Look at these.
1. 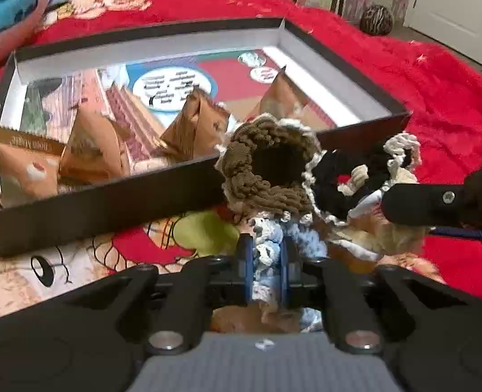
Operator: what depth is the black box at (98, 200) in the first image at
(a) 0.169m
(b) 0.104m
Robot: a
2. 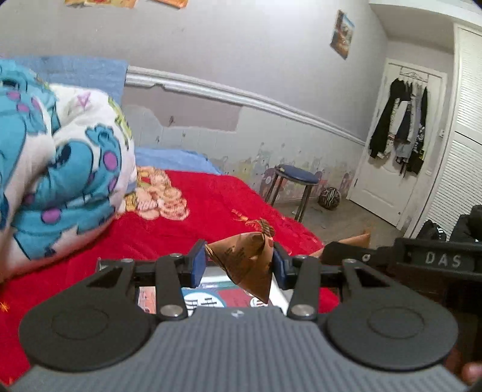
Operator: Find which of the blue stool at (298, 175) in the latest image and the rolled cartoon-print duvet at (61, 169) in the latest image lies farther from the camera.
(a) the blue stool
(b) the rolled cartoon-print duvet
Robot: a
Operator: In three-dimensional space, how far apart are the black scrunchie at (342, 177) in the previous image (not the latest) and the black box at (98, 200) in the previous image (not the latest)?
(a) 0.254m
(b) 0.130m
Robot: b
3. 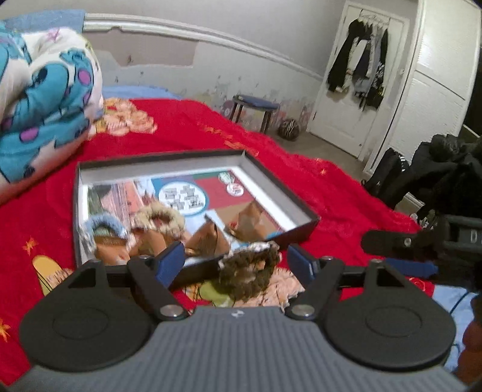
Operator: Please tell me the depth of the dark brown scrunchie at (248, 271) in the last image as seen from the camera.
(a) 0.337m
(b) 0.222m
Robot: b
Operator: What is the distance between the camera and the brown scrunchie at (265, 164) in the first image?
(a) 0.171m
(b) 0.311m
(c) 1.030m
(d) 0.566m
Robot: a
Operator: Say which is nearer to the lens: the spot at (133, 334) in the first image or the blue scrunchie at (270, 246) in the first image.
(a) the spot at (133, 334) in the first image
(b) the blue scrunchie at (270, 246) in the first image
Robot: a
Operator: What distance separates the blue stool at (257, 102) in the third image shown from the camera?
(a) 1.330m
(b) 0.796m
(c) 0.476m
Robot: a
